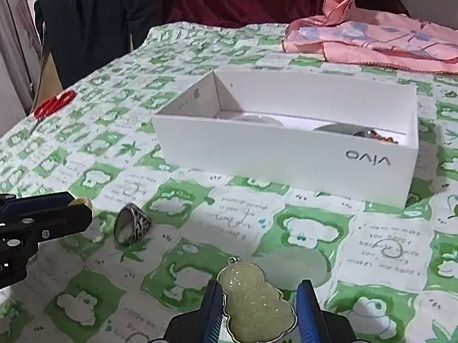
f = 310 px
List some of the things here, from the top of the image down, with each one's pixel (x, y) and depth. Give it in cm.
red scissors: [54, 103], 43.6 cm
white cardboard box: [257, 124], 18.5 cm
silver ring: [131, 224], 18.5 cm

